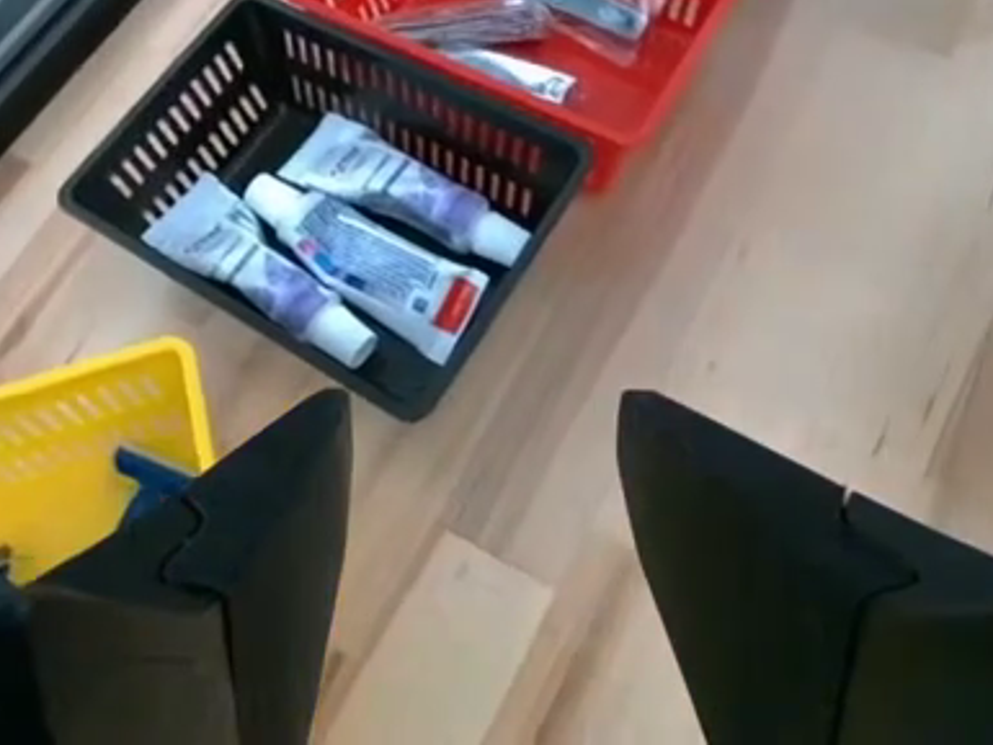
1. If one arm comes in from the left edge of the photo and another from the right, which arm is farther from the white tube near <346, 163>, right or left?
Right.
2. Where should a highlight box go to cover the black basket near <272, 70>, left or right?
Left.
